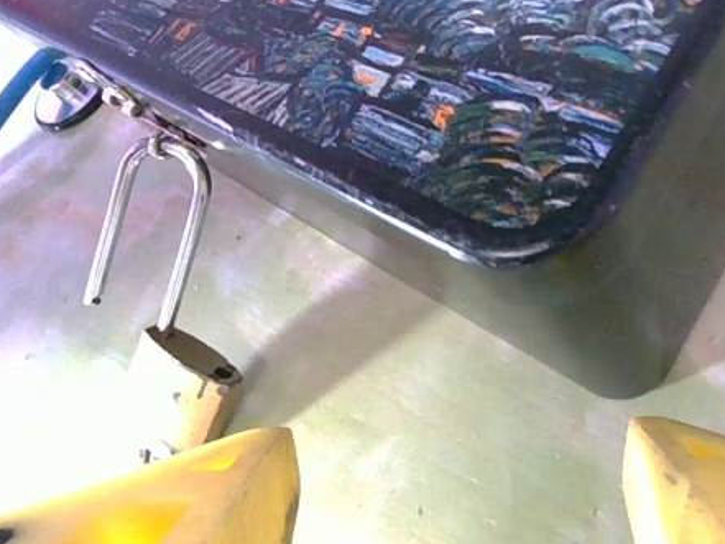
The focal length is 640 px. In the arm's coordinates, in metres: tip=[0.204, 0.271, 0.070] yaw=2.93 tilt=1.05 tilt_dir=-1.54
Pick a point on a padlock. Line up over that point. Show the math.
Padlock: pixel (186, 383)
Going straight down, the gripper lands at: (565, 504)
Offset right in the picture ≈ -0.093 m
Offset up in the picture ≈ 0.032 m
Picture right, in the arm's axes = (cos(yaw), sin(yaw)) = (cos(2.93), sin(2.93)) = (-0.978, 0.210)
Picture up, in the arm's axes = (-sin(yaw), cos(yaw)) = (-0.210, -0.978)
Move = offset right × picture right + offset up × picture up = -0.093 × (-0.978, 0.210) + 0.032 × (-0.210, -0.978) = (0.084, -0.051) m
New position = tip + move = (0.204, 0.271) + (0.084, -0.051) = (0.288, 0.220) m
Length of the move = √(0.084² + (-0.051)²) = 0.098 m
Lined up before the move (within 0.02 m)? 0.098 ≥ 0.02, so no
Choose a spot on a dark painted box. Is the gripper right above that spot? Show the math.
Dark painted box: pixel (518, 50)
Going straight down, the gripper lands at: (565, 504)
Offset right in the picture ≈ 0.021 m, after correcting for the viewing angle (in raw pixels, the point is left of the landing spot)
Offset up in the picture ≈ 0.048 m
Picture right, in the arm's axes = (cos(yaw), sin(yaw)) = (cos(2.93), sin(2.93)) = (-0.978, 0.210)
Picture up, in the arm's axes = (-sin(yaw), cos(yaw)) = (-0.210, -0.978)
Move = offset right × picture right + offset up × picture up = 0.021 × (-0.978, 0.210) + 0.048 × (-0.210, -0.978) = (-0.031, -0.043) m
New position = tip + move = (0.204, 0.271) + (-0.031, -0.043) = (0.173, 0.228) m
Length of the move = √((-0.031)² + (-0.043)²) = 0.053 m
Lined up (within 0.02 m)? 0.053 ≥ 0.02, so no
